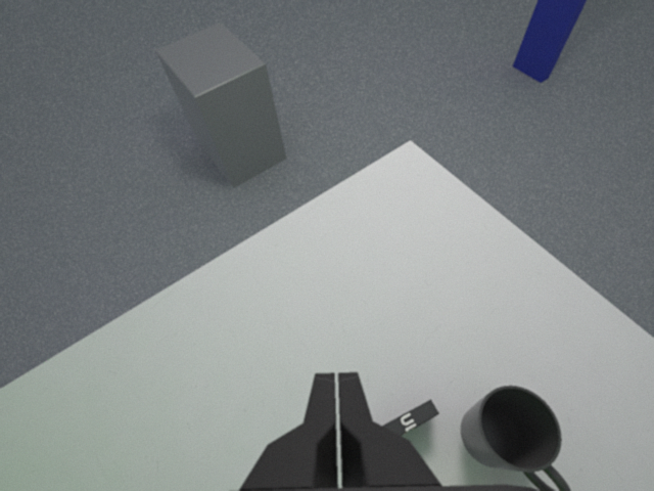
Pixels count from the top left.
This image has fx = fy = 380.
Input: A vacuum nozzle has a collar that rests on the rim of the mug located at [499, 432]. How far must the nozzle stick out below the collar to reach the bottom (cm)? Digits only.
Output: 9.0
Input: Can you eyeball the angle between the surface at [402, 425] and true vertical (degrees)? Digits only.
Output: 90
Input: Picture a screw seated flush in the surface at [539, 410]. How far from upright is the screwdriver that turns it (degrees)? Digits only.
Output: 88
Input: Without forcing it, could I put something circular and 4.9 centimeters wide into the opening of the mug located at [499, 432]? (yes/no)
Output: yes
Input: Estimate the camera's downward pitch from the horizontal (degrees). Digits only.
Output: 59
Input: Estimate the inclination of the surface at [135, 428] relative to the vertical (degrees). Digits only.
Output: 90
